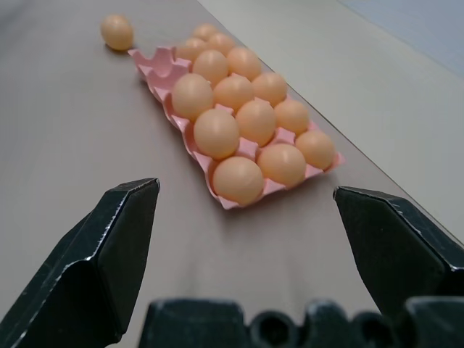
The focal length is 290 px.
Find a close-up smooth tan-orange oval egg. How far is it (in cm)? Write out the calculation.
Location: (280, 161)
Edges: (260, 153), (304, 172)
Span in the image = √((304 − 260)² + (172 − 153)²) = 48 px
Physical span ≈ 4.0 cm
Depth = focal length × physical span ÷ span in the image = 290 × 4.0 ÷ 48 = 24.2 cm
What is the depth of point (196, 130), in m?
0.244
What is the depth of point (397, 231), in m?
0.069
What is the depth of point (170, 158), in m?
0.274
